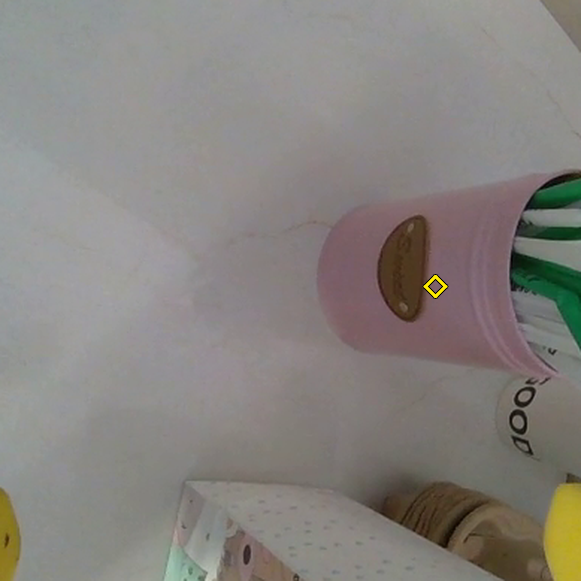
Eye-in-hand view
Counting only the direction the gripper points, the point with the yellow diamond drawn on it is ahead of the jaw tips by 204mm.
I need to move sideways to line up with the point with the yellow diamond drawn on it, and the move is 81mm to the right.
